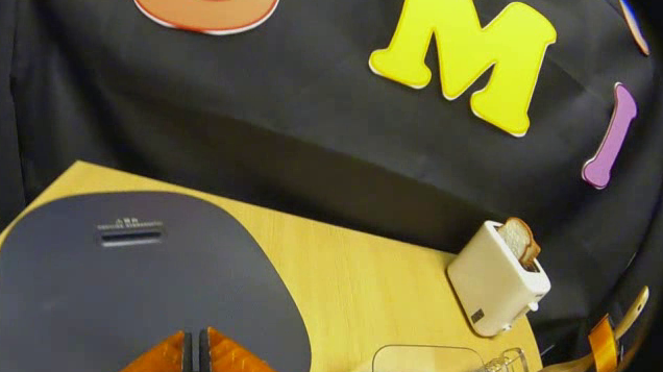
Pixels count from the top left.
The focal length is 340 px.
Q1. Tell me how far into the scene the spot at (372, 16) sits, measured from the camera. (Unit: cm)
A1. Approximately 49 cm

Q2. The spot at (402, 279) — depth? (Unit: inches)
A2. Approximately 24 in

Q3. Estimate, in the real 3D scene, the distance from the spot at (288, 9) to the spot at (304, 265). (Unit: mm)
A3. Approximately 487 mm

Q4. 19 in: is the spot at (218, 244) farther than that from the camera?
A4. No

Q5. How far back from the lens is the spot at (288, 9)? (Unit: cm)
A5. Approximately 49 cm

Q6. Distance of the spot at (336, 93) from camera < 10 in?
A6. No

